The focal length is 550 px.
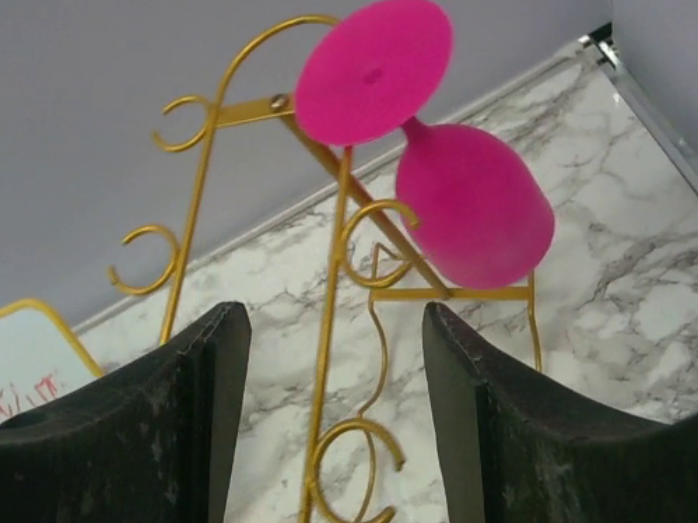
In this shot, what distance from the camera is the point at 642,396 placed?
0.44 meters

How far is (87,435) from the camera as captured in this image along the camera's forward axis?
0.07 meters

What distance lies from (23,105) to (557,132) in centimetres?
49.5

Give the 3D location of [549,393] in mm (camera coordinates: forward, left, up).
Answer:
(84, -31, -20)

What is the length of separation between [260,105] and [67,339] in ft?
0.99

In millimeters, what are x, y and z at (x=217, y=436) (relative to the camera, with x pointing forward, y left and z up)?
(116, 28, -37)

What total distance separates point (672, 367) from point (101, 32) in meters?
0.52

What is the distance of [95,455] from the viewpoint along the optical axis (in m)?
0.06

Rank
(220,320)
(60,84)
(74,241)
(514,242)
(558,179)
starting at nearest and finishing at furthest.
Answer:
(220,320)
(514,242)
(60,84)
(558,179)
(74,241)

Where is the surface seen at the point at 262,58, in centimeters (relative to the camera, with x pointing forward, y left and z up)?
(48.5, 7.7, 18.2)

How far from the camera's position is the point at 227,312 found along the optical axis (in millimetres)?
134

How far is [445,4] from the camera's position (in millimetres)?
496

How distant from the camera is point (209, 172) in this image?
0.59 meters

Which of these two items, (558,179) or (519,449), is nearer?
(519,449)

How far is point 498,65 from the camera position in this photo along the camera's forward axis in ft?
1.90

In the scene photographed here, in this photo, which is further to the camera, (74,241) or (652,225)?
(74,241)

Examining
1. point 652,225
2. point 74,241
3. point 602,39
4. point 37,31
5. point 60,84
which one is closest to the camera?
point 37,31

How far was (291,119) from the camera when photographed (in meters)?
0.26

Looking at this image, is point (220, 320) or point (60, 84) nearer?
point (220, 320)

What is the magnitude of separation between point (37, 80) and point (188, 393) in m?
0.44

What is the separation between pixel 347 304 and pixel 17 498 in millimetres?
541

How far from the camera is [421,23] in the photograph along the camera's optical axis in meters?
0.22

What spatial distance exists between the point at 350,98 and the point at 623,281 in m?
0.35
